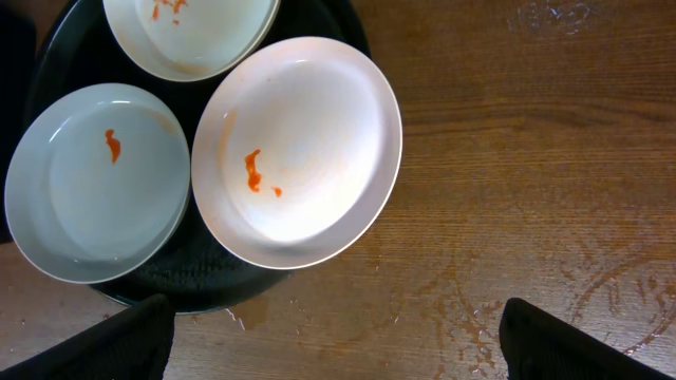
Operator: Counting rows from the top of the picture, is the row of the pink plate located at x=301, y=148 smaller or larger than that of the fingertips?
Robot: smaller
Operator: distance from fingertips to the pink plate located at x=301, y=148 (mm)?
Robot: 212
